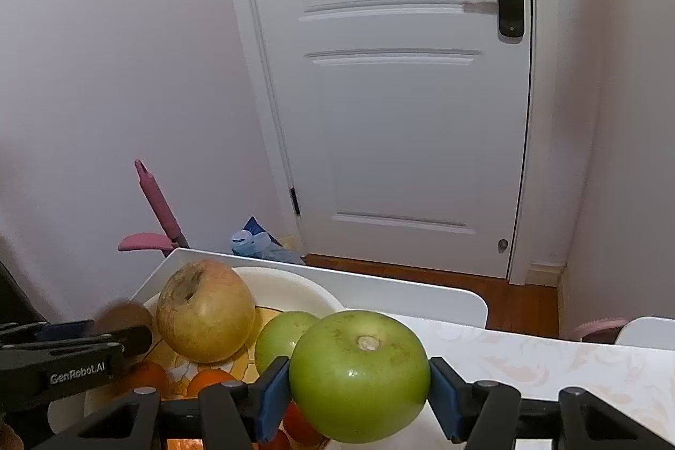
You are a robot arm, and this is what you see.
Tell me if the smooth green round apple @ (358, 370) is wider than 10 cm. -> no
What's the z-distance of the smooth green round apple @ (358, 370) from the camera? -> I'd say 116 mm.
